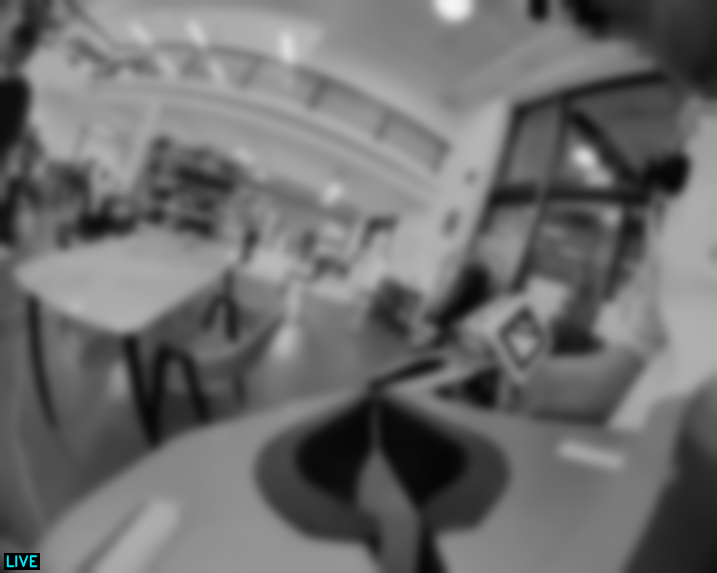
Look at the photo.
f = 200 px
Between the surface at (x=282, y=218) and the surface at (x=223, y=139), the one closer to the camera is the surface at (x=223, y=139).
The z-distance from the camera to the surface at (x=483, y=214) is 2.62 metres.
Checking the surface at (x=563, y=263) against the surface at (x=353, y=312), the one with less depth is the surface at (x=563, y=263).
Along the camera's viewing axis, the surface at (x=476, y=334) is 0.19 metres out.
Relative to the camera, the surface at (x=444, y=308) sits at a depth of 2.16 metres.
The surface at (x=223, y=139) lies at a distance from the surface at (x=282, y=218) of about 2.45 metres.
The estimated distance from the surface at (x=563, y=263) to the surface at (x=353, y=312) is 2.84 metres.
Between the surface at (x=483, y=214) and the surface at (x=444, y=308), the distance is 1.66 metres.
